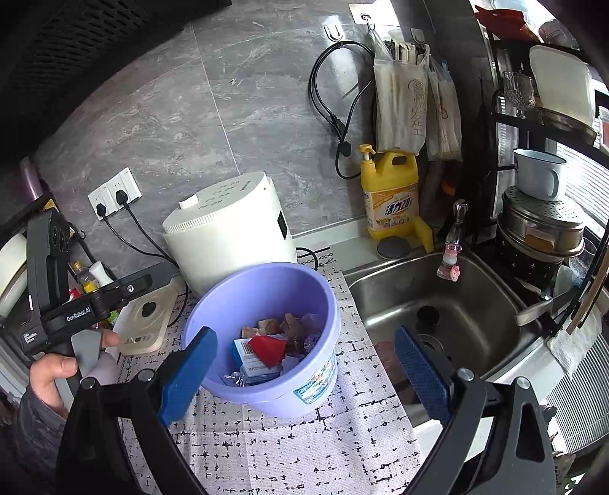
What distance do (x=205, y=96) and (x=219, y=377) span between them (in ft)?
1.754

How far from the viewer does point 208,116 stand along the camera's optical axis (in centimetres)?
41.0

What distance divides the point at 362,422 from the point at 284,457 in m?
0.124

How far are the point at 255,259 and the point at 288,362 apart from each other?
0.163 metres

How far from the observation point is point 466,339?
0.446 m

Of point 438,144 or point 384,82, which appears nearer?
point 384,82

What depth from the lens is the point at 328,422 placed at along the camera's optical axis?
0.279m

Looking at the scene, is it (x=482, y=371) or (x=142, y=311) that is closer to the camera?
(x=482, y=371)

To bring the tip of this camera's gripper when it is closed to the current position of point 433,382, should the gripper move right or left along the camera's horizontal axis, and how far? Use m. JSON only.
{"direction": "right", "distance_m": 0.048}

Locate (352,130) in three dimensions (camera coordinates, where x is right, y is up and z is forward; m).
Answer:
(0.112, 0.302, 0.474)

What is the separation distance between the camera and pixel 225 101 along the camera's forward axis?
15.73 inches

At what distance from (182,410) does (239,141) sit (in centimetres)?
51.5

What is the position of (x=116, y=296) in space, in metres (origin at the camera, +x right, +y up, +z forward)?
(-0.131, -0.025, 0.123)

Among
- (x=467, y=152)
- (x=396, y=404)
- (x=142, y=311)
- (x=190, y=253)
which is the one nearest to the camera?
(x=396, y=404)

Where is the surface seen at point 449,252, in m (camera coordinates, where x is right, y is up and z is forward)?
(0.271, 0.016, 0.377)

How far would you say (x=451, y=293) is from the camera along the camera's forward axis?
1.684 feet

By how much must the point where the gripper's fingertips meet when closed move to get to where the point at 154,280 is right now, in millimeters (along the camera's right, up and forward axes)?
(-118, 21, 26)

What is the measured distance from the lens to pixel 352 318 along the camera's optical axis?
1.402 feet

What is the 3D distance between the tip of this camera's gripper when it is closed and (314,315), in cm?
20.6

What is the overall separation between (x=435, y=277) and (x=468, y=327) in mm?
157

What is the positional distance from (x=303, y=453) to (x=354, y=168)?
22.90 inches

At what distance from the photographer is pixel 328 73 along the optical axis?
0.392 meters

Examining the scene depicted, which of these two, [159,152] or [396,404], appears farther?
[159,152]

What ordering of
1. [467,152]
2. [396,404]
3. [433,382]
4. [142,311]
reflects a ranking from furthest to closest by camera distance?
[142,311] → [467,152] → [396,404] → [433,382]

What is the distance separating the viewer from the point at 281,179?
52.6cm

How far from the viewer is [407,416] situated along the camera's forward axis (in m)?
0.248

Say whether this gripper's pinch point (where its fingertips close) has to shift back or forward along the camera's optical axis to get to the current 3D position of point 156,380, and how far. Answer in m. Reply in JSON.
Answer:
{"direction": "back", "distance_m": 0.062}
